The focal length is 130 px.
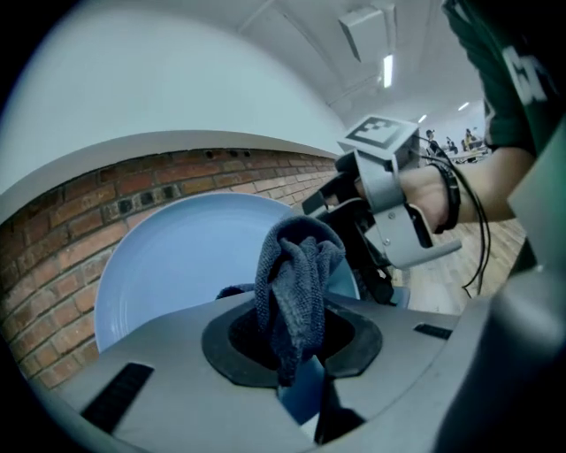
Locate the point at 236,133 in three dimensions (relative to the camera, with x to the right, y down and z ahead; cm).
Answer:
(-16.3, -30.6, 37.9)

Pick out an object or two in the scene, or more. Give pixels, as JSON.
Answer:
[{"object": "plate", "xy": [168, 256]}, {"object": "bunched cloth", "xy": [296, 270]}]

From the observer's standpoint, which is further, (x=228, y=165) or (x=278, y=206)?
(x=228, y=165)

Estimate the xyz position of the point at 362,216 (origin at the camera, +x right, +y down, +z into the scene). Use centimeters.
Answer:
(8.4, -0.9, 13.4)

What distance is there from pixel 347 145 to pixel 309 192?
0.829 m

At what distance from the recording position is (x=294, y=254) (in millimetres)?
82

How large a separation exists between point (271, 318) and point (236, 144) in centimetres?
55.8

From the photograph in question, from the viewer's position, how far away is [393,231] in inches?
3.48

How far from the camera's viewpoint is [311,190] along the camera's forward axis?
0.958m

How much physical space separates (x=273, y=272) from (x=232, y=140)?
500mm

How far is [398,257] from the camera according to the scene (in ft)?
0.272

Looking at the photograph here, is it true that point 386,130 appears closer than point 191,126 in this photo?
Yes

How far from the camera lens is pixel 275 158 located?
0.724 metres

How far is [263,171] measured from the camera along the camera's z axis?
0.636 m

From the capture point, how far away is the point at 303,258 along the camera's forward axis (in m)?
0.079

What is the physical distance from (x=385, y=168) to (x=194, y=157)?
550mm

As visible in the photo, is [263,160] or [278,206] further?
[263,160]

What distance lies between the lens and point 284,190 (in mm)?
725
